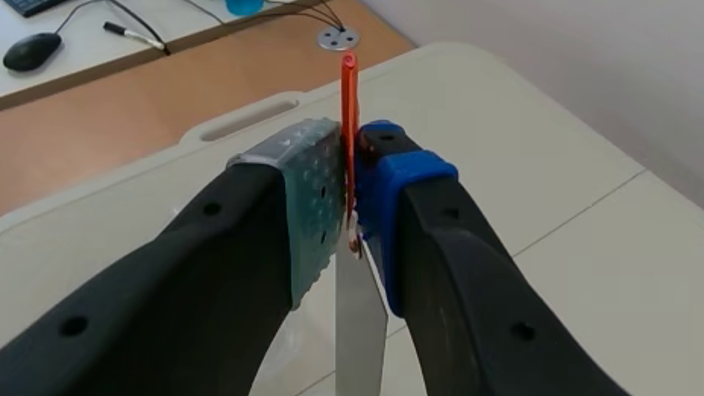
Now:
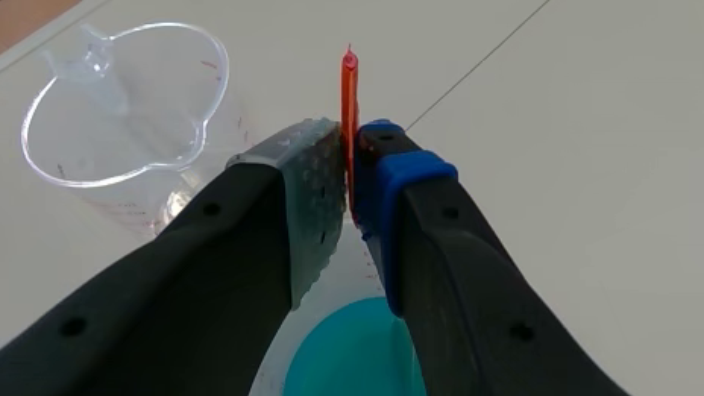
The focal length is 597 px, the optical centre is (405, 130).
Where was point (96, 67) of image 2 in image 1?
hidden
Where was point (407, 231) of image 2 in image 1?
on the gripper
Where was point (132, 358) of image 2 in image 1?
on the gripper
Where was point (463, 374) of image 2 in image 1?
on the gripper
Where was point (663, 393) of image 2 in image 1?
out of view
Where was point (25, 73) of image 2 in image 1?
[126, 193]
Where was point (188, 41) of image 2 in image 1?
hidden
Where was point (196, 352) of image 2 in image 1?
on the gripper
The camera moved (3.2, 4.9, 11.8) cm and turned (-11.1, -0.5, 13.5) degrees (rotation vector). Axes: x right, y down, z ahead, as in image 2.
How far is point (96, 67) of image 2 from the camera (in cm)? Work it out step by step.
Match in image 1: hidden, so can't triangulate
Depth by eye: about 29.2 cm
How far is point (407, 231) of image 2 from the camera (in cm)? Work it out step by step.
Match in image 1: it moves with the camera, so can't triangulate
Depth by eye: about 9.8 cm
